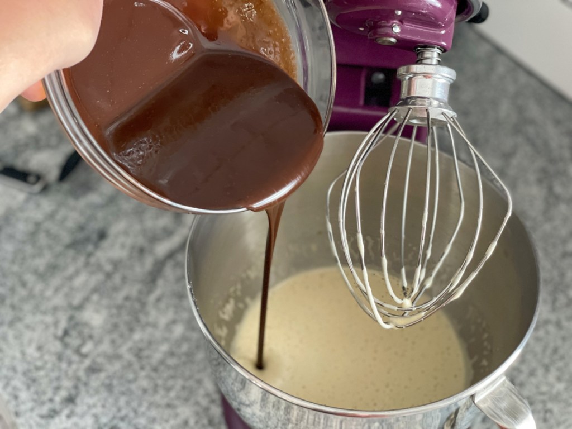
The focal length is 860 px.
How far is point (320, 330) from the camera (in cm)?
70.6
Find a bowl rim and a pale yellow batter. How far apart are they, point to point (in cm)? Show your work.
Bowl rim: at (367, 414), depth ≈ 49.4 cm
Pale yellow batter: at (349, 349), depth ≈ 68.9 cm
Gap across the image ≈ 0.8 cm
Depth gap = 68.9 − 49.4 = 19.5 cm
Straight-line distance = √(gap across the image² + depth gap²) = √(0.8² + 19.5²) = 19.5 cm
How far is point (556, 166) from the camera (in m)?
0.780
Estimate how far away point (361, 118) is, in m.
0.643
